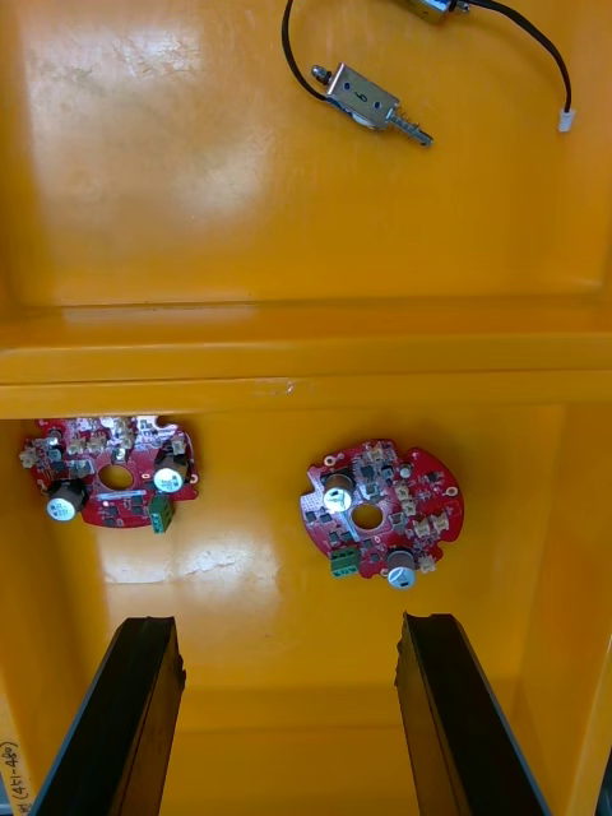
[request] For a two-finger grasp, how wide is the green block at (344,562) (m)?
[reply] 0.017 metres
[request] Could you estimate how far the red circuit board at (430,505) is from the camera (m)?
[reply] 0.280 metres
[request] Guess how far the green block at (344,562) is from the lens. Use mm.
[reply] 294 millimetres
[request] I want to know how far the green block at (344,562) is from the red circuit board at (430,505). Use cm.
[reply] 6.1 centimetres
